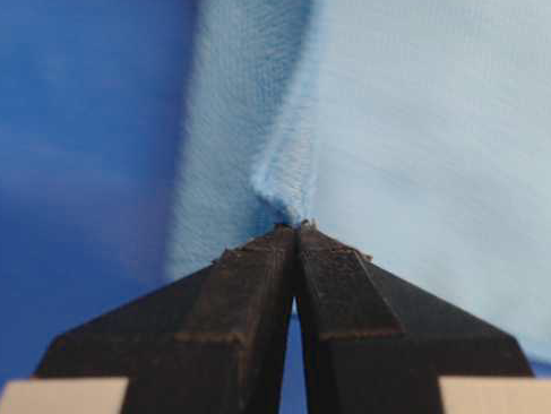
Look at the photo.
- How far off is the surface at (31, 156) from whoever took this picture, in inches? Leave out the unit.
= 8.5
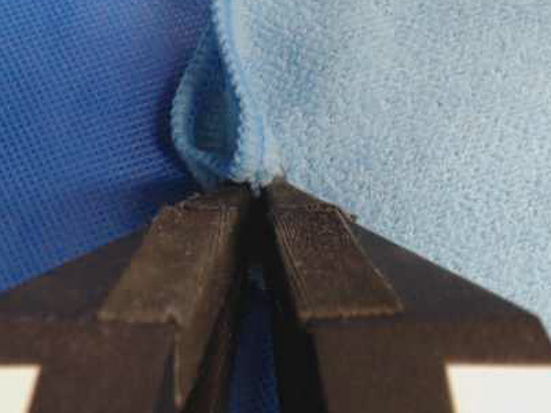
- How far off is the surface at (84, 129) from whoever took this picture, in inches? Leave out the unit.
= 5.9
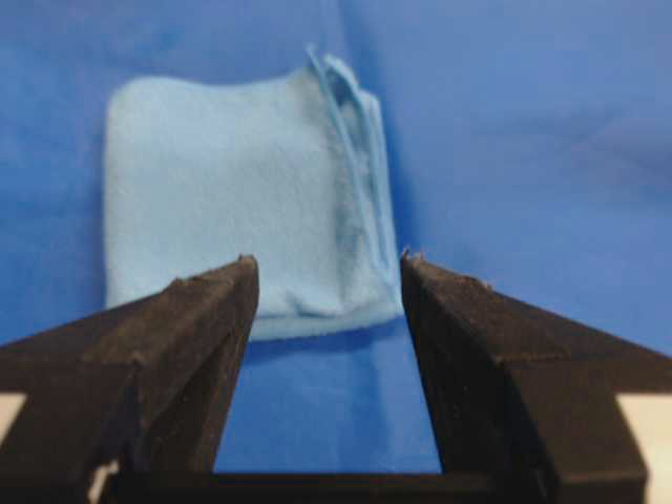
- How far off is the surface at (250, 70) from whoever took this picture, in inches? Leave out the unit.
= 16.0
